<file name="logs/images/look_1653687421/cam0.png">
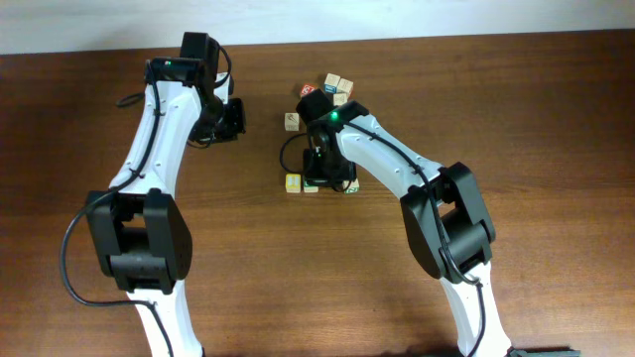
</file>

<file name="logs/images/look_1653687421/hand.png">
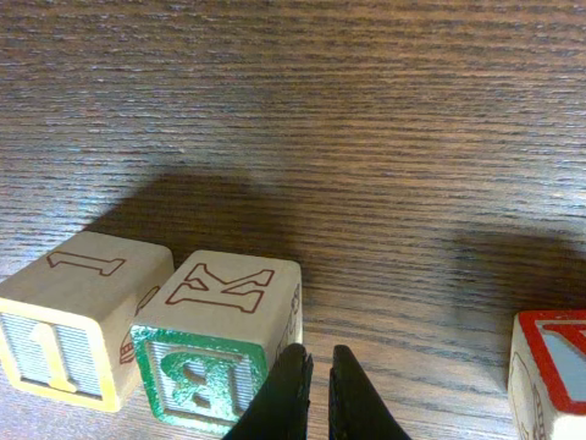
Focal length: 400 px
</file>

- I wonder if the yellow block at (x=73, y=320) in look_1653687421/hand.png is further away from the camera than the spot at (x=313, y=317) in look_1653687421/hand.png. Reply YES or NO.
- NO
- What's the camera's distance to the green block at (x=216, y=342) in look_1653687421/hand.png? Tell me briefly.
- Close to 7.8 cm.
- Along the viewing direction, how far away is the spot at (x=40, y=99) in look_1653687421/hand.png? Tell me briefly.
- About 10.0 cm.
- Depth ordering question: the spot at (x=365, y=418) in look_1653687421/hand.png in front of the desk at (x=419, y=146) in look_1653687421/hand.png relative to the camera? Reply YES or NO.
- YES
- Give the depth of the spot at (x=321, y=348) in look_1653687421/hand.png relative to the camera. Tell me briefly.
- Depth: 11.4 cm.
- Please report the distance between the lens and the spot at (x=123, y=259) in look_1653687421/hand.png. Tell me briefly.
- 10.2 cm.
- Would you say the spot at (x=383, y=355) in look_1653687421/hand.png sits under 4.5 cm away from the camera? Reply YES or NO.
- NO
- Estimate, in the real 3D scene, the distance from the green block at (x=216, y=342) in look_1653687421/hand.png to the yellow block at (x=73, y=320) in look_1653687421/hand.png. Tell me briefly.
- ~3.2 cm
